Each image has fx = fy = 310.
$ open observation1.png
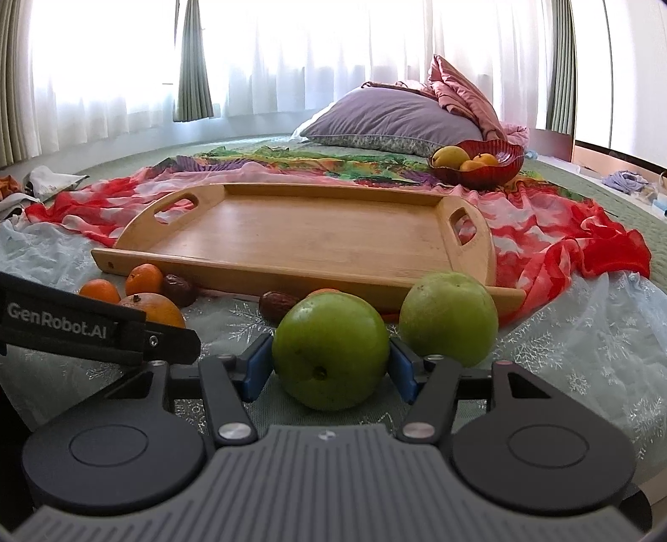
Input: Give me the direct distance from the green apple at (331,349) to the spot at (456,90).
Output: 127.4 centimetres.
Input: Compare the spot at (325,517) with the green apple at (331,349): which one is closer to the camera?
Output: The spot at (325,517).
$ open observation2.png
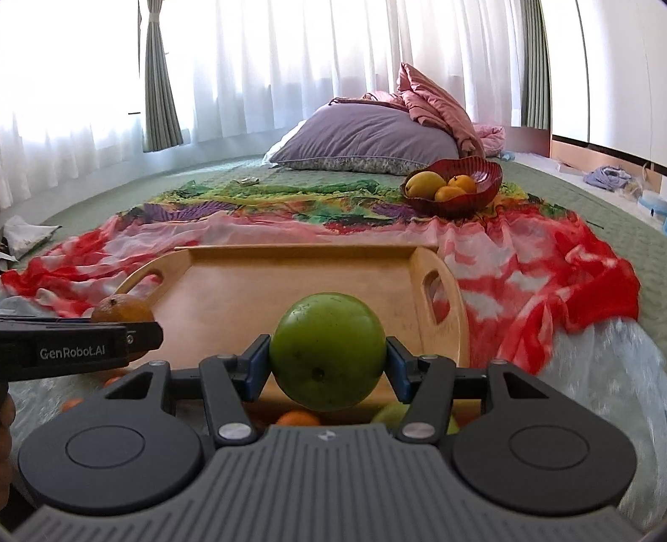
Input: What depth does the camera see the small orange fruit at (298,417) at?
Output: 18.2 centimetres.
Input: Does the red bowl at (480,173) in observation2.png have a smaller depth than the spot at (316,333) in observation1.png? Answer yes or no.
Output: No.
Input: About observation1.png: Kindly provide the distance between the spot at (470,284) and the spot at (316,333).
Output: 8.9 centimetres.
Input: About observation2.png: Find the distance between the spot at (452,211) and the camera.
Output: 54.3 centimetres.
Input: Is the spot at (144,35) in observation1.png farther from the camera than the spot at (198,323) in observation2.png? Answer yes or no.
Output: Yes.
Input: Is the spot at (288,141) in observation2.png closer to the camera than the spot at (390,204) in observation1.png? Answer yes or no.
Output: No.
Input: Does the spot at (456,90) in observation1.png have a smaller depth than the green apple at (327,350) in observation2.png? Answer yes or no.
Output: No.
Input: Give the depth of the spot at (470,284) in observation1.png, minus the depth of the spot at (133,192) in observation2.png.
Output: -102.0 centimetres.
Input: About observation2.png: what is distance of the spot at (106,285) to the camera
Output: 36.2 centimetres.
